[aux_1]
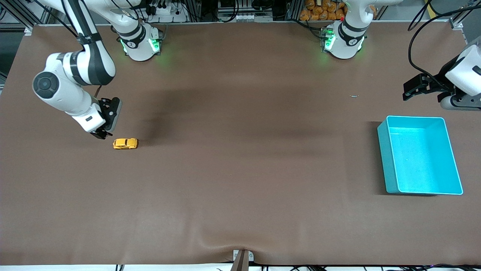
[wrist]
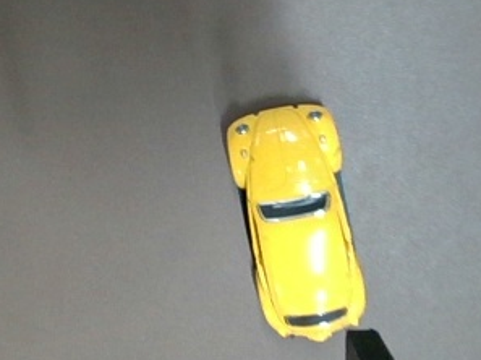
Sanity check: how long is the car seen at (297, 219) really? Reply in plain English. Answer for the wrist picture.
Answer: 4.0 inches end to end.
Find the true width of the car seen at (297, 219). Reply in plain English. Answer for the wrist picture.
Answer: Around 1.6 inches across.
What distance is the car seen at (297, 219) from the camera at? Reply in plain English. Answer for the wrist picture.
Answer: Maybe 9.9 inches.
